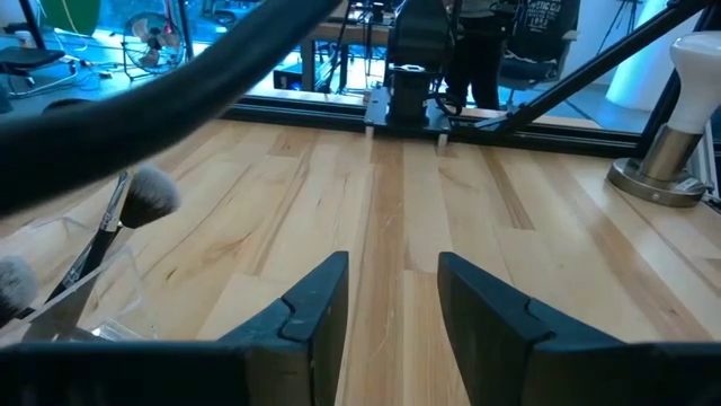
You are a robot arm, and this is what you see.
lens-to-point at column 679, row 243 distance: 35.8 cm
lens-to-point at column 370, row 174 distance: 43.8 cm
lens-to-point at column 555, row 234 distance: 35.8 cm
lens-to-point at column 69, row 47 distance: 354.4 cm
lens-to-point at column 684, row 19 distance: 44.0 cm
